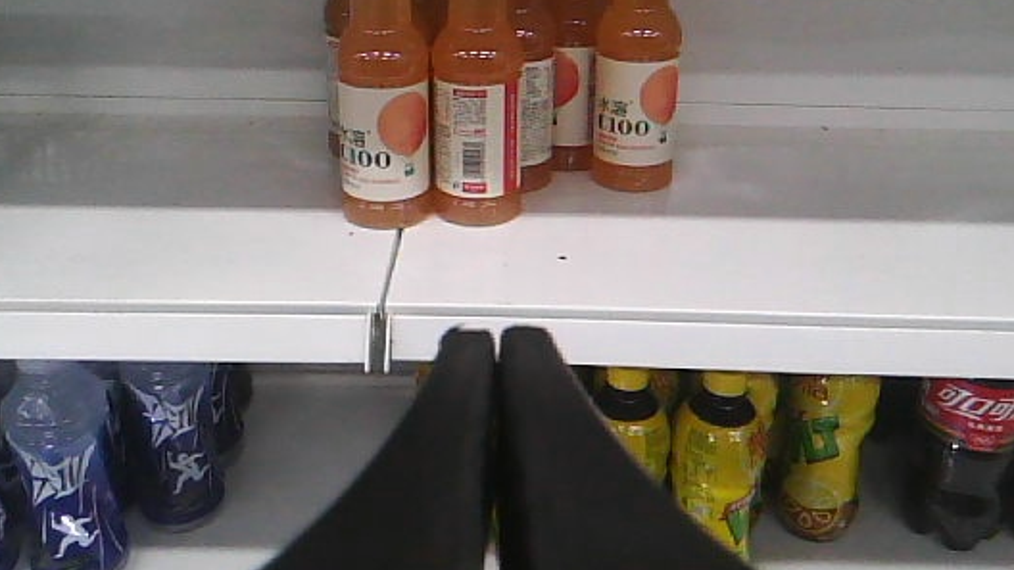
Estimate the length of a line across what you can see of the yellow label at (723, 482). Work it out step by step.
Real size ≈ 5.7 cm
Edge pixels: (672, 476), (754, 486)
Size in pixels = √((754 - 672)² + (486 - 476)²) = 83 px
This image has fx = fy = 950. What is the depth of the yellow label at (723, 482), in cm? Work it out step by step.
Distance from the camera = focal length · real size / size in pixels = 950 · 5.7 / 83 = 65.2 cm
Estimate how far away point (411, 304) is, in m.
0.57
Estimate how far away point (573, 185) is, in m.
0.74
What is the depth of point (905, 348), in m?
0.56
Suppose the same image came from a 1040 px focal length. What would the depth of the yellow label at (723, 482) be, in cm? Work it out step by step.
Distance from the camera = focal length · real size / size in pixels = 1040 · 5.7 / 83 = 71.4 cm
